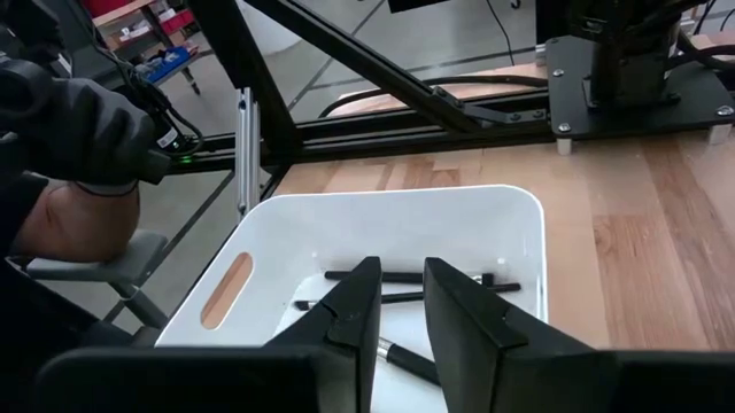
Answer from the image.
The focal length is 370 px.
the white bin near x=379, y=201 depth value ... 25.3 cm
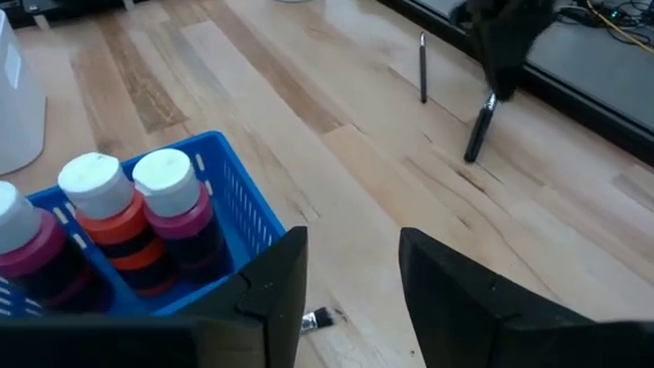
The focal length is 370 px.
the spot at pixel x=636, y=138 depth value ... 32.9 cm
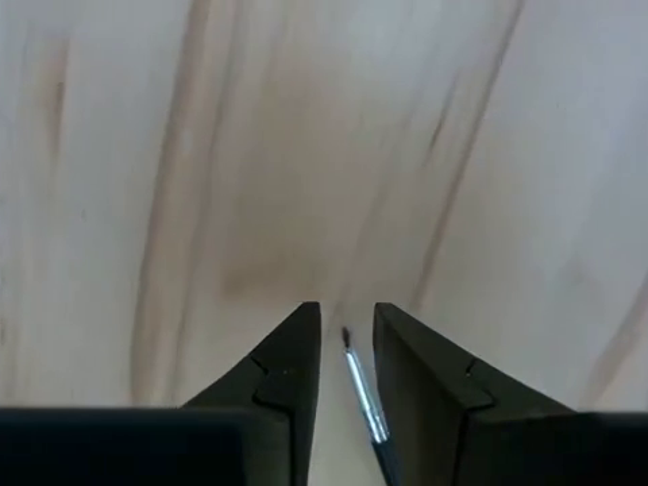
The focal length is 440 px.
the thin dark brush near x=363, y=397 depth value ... 12.5 cm
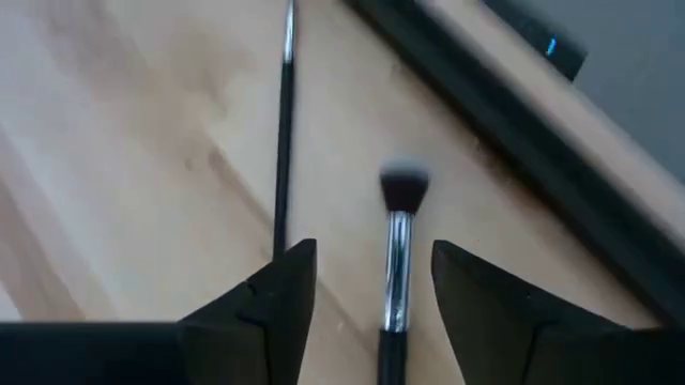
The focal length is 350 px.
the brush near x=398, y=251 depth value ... 16.0 cm
